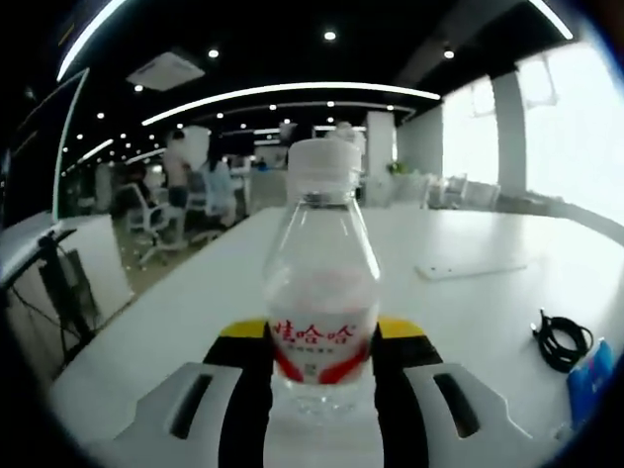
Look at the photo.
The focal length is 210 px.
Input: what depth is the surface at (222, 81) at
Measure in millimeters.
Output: Maybe 2791 millimeters.
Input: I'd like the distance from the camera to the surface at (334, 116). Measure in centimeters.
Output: About 485.6 centimeters from the camera.
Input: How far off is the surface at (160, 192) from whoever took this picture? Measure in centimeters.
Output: Approximately 244.6 centimeters.
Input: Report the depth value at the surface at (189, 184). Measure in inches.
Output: Around 89.9 inches.
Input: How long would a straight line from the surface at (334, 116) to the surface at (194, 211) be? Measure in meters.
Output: Just about 4.289 meters.
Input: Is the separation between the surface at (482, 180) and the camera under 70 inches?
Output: no
